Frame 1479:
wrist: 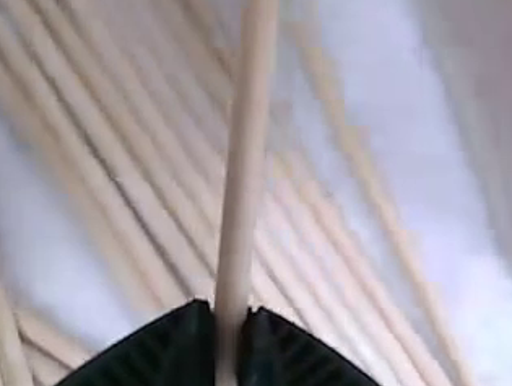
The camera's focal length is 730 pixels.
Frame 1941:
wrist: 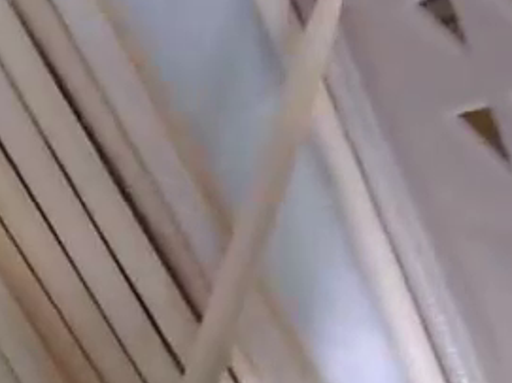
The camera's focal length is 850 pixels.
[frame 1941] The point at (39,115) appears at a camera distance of 131 mm.
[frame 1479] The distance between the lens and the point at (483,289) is 191 mm.
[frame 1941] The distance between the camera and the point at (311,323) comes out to 140 mm.
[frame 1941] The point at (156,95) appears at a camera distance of 138 mm.
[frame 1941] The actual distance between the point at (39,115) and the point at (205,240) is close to 32 mm.
